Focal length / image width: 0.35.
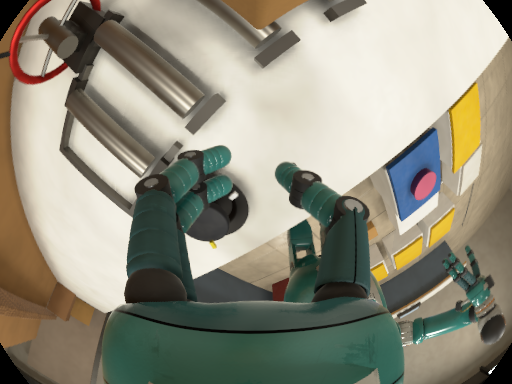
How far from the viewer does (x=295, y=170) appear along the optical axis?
0.112m

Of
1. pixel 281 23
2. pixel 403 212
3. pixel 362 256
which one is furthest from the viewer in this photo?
pixel 403 212

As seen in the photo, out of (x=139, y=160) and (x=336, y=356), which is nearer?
(x=336, y=356)

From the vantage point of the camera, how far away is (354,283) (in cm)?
5.0

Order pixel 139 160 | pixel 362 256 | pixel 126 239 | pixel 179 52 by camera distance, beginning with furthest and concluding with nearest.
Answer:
pixel 126 239 > pixel 139 160 > pixel 179 52 > pixel 362 256

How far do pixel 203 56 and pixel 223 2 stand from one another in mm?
100

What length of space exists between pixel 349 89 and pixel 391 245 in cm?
231.3

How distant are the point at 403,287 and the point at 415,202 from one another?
3.298m

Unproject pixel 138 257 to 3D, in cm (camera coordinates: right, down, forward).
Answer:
(-3.4, 1.9, 4.1)

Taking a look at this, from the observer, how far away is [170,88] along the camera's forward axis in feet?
0.653

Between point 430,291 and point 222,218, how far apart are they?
172.11 inches

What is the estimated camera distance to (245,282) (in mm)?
2328

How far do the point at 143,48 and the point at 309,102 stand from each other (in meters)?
0.282

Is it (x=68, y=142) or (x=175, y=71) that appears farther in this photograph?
(x=68, y=142)

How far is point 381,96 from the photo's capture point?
249 mm

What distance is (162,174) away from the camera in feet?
0.260

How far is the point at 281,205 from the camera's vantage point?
398mm

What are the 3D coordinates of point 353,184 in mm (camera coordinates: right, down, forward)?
(223, -17, 368)

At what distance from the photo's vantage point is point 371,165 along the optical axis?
1.111 ft

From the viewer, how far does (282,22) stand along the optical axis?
187 mm

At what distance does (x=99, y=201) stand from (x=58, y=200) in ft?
0.970

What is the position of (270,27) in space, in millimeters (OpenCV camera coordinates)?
(18, -206, 157)

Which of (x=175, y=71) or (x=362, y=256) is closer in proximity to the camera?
(x=362, y=256)
